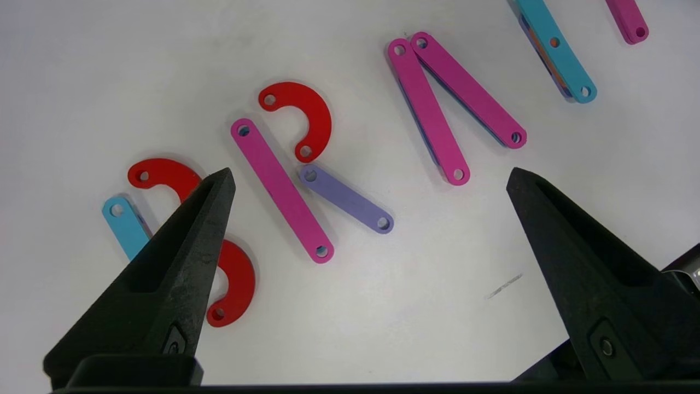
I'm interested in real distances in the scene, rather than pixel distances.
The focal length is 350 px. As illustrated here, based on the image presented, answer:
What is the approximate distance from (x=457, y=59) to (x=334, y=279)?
0.214 m

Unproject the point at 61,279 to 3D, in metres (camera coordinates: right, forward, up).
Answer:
(-0.220, 0.270, -0.066)

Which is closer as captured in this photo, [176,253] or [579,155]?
[176,253]

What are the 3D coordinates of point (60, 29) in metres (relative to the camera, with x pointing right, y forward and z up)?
(-0.223, 0.273, 0.129)

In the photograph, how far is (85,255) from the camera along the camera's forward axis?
0.892 ft

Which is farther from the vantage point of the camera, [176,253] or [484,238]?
[484,238]

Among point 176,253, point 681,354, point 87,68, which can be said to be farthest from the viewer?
point 87,68

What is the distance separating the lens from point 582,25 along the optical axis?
0.315 m

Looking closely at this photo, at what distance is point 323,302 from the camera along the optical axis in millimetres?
290

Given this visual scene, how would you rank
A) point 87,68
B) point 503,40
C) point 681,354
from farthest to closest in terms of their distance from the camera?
point 503,40
point 87,68
point 681,354

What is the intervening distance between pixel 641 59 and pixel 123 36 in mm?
449

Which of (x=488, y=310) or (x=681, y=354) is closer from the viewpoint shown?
(x=681, y=354)

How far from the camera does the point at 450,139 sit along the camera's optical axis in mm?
290

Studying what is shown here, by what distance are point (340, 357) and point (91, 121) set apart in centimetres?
27.4

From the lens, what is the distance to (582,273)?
83 mm

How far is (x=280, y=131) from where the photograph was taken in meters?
0.288

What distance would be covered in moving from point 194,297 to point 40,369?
28.8cm

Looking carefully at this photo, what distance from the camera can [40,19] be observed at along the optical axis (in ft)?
0.892

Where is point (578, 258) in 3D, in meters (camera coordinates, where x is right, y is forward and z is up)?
(0.055, 0.083, -0.015)

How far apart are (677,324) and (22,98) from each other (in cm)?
38.5

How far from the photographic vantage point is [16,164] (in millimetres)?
268

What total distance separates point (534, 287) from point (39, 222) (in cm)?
40.7

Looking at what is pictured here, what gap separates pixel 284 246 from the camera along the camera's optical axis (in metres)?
0.287
